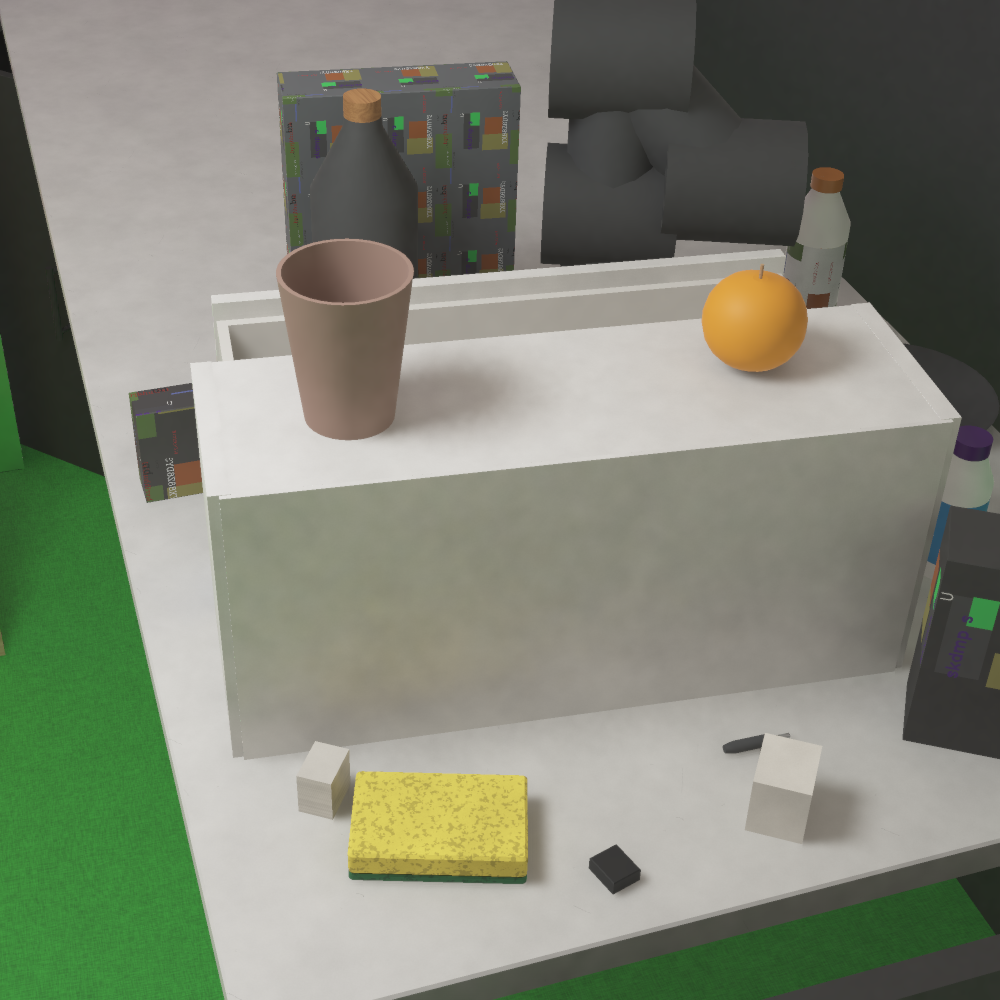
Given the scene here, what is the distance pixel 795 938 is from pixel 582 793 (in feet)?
3.116

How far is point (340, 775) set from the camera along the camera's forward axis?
106.9 cm

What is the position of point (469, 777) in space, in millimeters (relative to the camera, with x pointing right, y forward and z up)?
(-20, 1073, -185)

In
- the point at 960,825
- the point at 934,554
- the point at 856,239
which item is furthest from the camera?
the point at 856,239

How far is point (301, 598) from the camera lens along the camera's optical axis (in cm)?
103.9

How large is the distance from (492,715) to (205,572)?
0.282m

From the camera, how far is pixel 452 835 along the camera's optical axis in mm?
1032

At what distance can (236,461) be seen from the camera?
101.1 centimetres

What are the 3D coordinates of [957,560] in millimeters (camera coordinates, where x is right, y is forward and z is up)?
(298, 1047, -39)

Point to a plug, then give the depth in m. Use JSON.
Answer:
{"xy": [747, 744], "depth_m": 1.128}

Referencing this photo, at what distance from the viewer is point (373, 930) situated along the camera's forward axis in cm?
100.0

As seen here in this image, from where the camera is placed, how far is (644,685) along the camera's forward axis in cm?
115.5

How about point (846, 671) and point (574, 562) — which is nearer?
point (574, 562)

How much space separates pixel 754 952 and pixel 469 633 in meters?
0.998

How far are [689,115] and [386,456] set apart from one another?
0.447 m

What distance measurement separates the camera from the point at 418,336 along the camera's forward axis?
1249mm

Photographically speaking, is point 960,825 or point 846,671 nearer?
point 960,825

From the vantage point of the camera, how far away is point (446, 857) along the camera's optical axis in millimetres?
1018
